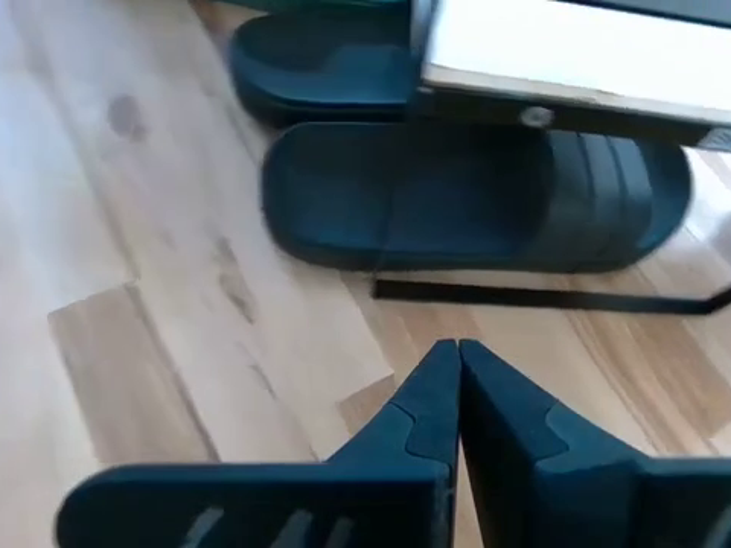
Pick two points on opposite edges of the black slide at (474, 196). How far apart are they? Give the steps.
Real span ≈ 24.6 cm
Edges: (262, 195), (688, 198)
Apparent span = √((688 − 262)² + (198 − 195)²) = 426 px
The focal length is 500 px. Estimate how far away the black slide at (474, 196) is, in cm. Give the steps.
Distance = focal length × real span ÷ apparent span = 500 × 24.6 ÷ 426 = 28.9 cm
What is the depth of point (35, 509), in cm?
20.1
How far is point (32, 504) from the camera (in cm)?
20.2
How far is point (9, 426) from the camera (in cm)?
21.1
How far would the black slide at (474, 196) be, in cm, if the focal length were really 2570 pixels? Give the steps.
Distance = focal length × real span ÷ apparent span = 2570 × 24.6 ÷ 426 = 148.4 cm
